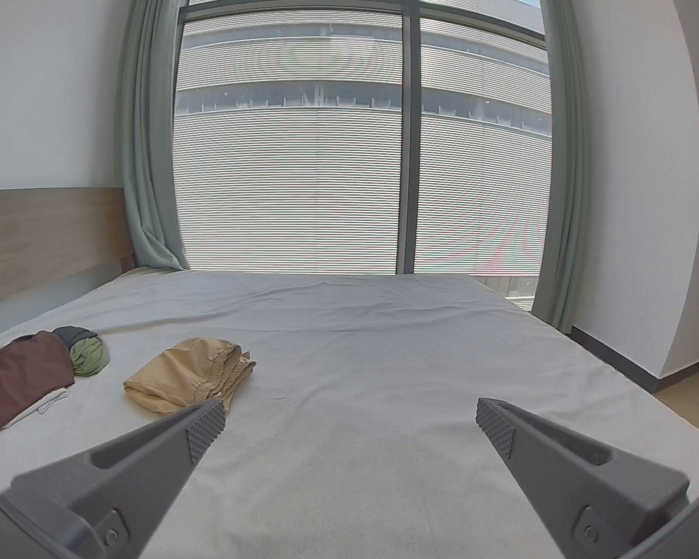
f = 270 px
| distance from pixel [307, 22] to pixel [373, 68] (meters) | 0.50 |
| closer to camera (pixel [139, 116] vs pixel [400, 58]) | pixel [139, 116] |
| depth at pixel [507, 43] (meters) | 1.23 |
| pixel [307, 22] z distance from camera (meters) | 1.21 |
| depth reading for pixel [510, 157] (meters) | 1.38 |
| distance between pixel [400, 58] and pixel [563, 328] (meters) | 1.95 |
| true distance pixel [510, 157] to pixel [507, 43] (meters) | 0.80 |
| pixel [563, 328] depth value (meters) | 1.46 |
